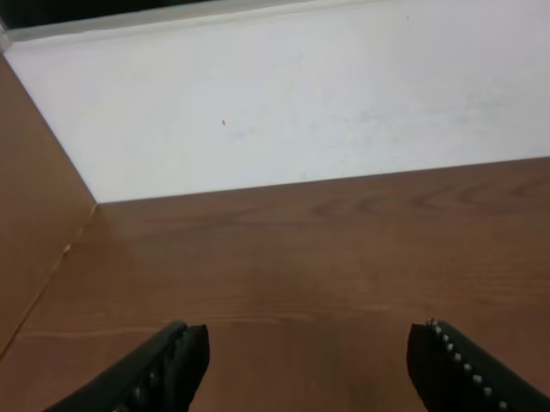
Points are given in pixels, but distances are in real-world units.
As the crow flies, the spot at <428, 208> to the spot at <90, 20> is 71.2 cm.
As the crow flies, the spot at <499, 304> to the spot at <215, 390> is 43.7 cm.
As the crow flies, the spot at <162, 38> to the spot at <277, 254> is 43.4 cm.
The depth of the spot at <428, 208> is 73.6 cm.
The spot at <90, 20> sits 71.3 cm from the camera.
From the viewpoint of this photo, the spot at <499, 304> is 55.5 cm away.
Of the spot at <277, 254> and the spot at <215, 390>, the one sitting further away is the spot at <277, 254>.
